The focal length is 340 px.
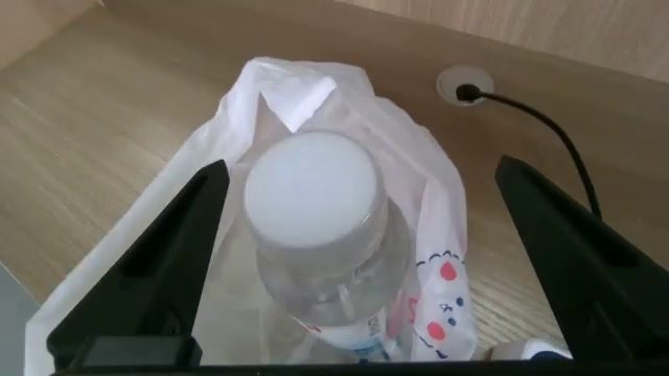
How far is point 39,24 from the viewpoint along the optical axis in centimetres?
50.0

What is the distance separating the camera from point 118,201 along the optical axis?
349 mm

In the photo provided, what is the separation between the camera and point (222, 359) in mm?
250

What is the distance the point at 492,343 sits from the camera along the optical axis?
0.769 feet

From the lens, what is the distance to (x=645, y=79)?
13.89 inches

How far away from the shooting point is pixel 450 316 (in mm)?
197

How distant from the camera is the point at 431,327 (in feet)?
0.64

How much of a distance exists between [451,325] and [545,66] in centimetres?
33.4

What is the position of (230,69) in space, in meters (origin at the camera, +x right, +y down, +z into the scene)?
(-0.136, -0.156, 0.452)

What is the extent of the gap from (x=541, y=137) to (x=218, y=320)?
0.33 metres

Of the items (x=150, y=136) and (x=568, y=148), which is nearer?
(x=568, y=148)

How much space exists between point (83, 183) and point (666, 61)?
24.33 inches

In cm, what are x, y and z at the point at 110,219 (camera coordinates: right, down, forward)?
(-22.3, 3.3, 33.8)

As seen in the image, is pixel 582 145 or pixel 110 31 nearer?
pixel 582 145

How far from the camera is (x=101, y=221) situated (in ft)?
1.11

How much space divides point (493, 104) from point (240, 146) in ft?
0.87

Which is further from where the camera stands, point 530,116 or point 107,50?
point 107,50
